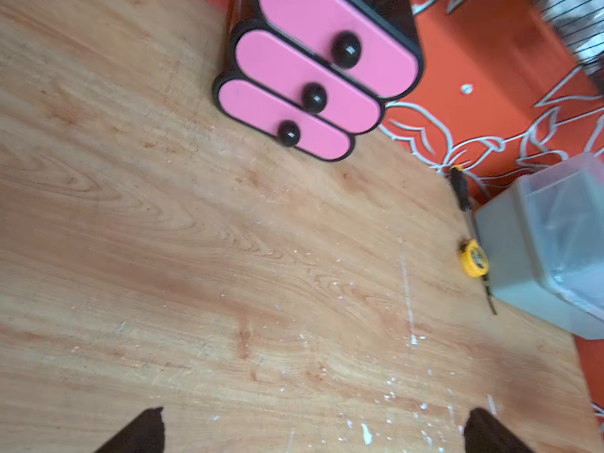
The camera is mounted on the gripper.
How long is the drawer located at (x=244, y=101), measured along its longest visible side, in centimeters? 19.1 cm.
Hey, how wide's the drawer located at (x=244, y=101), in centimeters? 4.8 cm.
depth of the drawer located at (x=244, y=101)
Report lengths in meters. 0.354 m.
